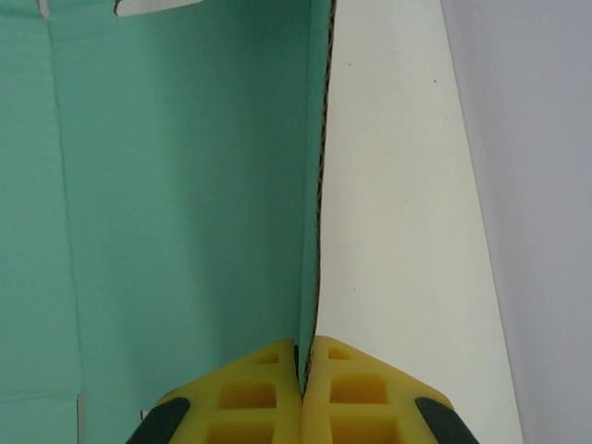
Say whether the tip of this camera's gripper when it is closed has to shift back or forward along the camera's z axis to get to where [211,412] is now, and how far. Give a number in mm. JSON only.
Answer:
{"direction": "back", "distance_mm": 33}

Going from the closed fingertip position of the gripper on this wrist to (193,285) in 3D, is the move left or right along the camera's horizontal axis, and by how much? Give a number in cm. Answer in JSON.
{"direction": "left", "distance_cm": 6.4}

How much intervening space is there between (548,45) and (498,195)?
161mm

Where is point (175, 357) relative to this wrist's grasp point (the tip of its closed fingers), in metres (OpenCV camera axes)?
(-0.072, 0.044, 0.116)

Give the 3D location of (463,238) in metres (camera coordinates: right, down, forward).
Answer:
(0.183, 0.018, 0.397)

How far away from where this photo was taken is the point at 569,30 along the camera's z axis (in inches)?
13.84

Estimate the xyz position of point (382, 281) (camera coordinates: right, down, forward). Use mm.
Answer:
(73, 52, 311)

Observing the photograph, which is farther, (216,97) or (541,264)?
(541,264)

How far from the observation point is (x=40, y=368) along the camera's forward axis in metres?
0.18

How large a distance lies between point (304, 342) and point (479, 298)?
379mm

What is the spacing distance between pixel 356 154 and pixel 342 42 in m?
0.10

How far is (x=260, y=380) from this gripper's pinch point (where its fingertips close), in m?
0.02

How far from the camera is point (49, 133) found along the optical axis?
19.5cm

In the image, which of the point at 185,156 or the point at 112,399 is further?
the point at 185,156

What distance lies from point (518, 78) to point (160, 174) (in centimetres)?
38.8

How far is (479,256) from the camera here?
0.41m

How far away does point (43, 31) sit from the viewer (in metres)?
0.20

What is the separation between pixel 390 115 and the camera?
343 mm

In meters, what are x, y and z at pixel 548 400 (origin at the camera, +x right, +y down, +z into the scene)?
(0.286, 0.204, 0.407)

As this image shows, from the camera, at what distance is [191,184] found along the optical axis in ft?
0.74

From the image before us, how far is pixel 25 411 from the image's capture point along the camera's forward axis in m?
0.18

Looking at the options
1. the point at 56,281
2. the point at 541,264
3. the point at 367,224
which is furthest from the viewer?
the point at 541,264

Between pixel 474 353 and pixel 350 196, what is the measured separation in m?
0.23

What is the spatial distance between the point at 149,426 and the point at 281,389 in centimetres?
2.4

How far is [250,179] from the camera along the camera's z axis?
24.3 cm

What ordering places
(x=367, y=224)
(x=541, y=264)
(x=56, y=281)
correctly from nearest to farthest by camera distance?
(x=56, y=281)
(x=367, y=224)
(x=541, y=264)

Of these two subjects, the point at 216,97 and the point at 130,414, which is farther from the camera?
the point at 216,97
